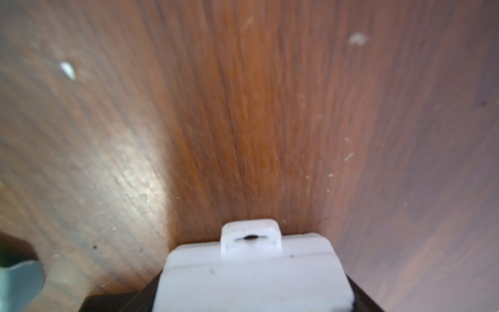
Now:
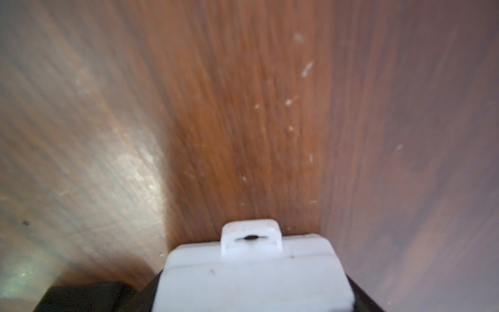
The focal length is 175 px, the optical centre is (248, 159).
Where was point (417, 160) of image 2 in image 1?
[416, 207]
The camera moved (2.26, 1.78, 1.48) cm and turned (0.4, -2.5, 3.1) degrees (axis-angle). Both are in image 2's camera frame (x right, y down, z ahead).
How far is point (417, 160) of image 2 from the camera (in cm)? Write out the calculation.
In image 1: (416, 207)
Lens distortion: small
With the camera's turn undone = (416, 207) rotated by (-0.4, 2.5, -3.1) degrees = (434, 201)
Disparity in y = 201 - 160 = 41 px
Pixels from centre = 201 - 159 = 42 px
Depth = (focal length * move down - pixels from centre * move ahead) / disparity = (175 * 1.78 - 42 * 1.48) / 41 = (311.5 - 62.16) / 41 = 249.34 / 41 = 6.1 cm
